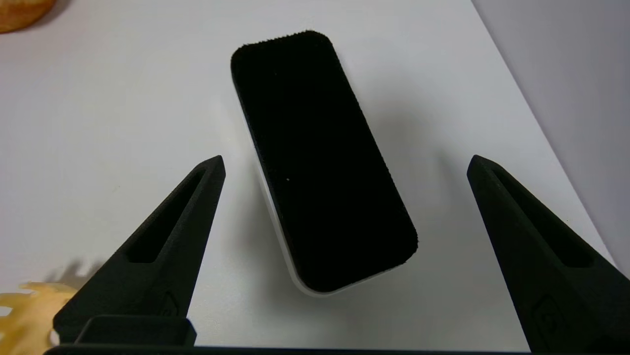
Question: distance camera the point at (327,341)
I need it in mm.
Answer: The depth is 160 mm.

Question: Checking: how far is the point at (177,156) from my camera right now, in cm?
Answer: I'd say 18.0 cm.

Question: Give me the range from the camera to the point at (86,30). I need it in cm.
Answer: Around 19.8 cm.

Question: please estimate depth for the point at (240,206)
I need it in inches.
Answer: 6.9 in from the camera.

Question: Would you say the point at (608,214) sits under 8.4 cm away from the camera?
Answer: No.

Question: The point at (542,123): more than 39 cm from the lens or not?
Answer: No.

